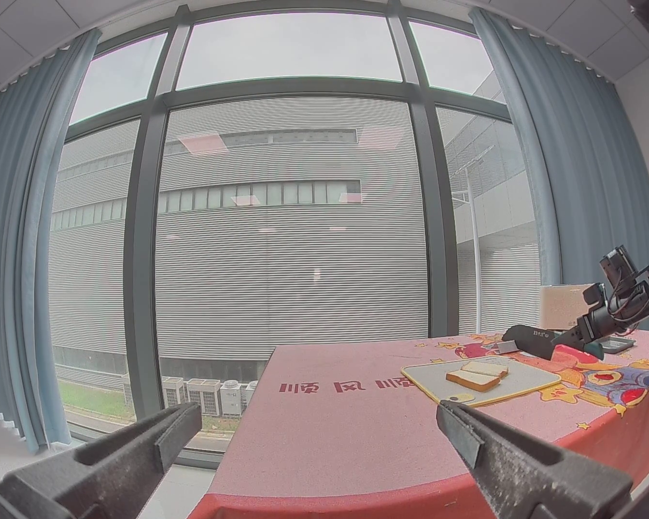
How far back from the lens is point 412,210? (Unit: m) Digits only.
1.26

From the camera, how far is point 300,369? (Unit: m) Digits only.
0.50

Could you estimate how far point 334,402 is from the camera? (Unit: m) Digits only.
0.34

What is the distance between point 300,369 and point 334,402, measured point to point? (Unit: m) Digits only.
0.17

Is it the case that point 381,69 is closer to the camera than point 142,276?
no

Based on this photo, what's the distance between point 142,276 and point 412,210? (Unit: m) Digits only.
1.38

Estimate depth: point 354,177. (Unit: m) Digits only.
1.25

